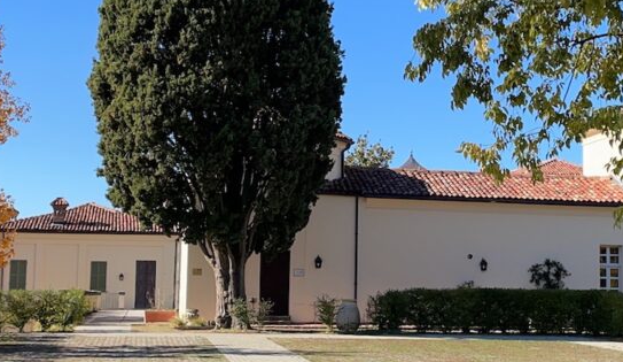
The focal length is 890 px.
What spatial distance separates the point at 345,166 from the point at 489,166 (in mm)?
23883

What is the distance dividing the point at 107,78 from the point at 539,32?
1862 centimetres

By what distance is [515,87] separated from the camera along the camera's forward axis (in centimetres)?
695

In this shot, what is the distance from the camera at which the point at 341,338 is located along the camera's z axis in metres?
22.5

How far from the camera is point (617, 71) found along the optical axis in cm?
645

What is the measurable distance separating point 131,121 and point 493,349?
10.7 meters

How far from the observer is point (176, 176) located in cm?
2307

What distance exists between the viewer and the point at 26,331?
2547 centimetres

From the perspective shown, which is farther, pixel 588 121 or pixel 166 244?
pixel 166 244

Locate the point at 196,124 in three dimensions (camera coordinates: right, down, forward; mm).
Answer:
(-2871, -1409, 22716)

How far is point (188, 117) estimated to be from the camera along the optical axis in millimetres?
22591

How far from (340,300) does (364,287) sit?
1014mm

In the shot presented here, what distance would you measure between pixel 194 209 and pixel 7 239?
6774 mm

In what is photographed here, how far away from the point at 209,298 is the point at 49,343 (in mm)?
7799

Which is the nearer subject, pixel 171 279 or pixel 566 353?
pixel 566 353

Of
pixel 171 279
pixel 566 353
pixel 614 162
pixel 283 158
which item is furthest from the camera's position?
pixel 171 279

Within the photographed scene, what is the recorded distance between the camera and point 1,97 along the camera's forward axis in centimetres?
1641

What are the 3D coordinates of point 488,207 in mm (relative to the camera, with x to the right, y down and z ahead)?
(5904, 883, 29312)

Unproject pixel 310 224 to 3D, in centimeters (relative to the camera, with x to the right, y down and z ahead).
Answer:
(-1, 140, 2840)

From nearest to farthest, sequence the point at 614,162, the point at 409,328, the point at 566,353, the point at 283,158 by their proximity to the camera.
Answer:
1. the point at 614,162
2. the point at 566,353
3. the point at 283,158
4. the point at 409,328

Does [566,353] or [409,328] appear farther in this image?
[409,328]

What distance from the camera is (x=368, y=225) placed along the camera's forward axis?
94.5ft

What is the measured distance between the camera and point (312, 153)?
23779mm
